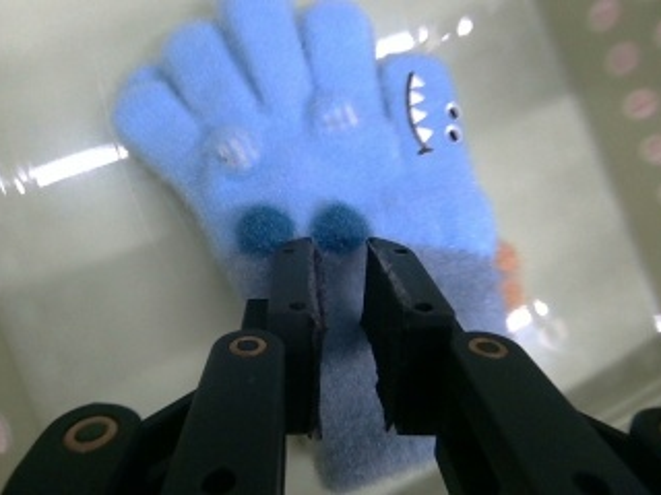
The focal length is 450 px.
<question>The spot at pixel [279, 95] is less than 240 mm from camera, true?
[1] No [2] Yes</question>
<answer>2</answer>
<question>Could you work out the distance between the blue glove near [308, 155] and the spot at pixel [42, 376]?
[1] 54 mm [2] 95 mm</question>
<answer>2</answer>
<question>What's the distance to the blue glove near [308, 155] from the camera position?
[1] 296 mm [2] 72 mm [3] 115 mm [4] 184 mm</question>
<answer>3</answer>
